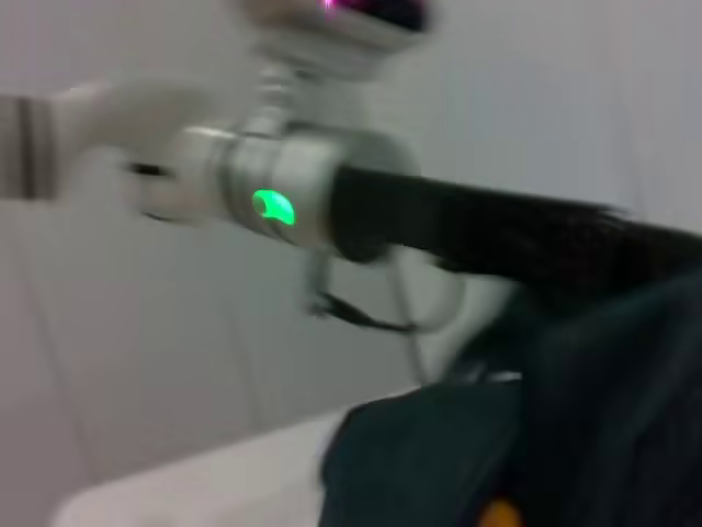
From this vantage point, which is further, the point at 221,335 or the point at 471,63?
the point at 221,335

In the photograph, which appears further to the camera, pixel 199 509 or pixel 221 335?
pixel 221 335

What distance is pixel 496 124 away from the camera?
74.2 centimetres

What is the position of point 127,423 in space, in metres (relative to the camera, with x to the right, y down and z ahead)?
(-0.428, 0.291, 1.244)

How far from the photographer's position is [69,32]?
105.9cm

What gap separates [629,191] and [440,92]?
0.34 metres

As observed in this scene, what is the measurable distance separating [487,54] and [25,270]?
2.812 feet

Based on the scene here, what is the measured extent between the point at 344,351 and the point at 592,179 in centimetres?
77.3

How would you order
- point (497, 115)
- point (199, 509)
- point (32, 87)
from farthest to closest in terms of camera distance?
point (32, 87), point (497, 115), point (199, 509)

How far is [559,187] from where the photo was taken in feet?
2.19

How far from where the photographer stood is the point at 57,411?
121.0cm

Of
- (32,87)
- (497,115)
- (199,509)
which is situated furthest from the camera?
(32,87)

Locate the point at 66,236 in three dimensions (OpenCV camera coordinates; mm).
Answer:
(-500, -52, 1148)

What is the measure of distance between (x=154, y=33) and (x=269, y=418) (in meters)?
0.73

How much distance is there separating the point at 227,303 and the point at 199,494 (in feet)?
2.21

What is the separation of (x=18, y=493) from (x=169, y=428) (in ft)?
0.97

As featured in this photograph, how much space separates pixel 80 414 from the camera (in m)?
1.22

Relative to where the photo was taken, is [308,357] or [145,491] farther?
[308,357]

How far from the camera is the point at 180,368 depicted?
1.25m

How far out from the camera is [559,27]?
601 millimetres

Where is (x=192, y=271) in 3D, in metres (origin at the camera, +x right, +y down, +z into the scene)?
(-0.299, 0.009, 1.202)

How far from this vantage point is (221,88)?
1.14 m

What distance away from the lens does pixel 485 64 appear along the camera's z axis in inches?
28.70
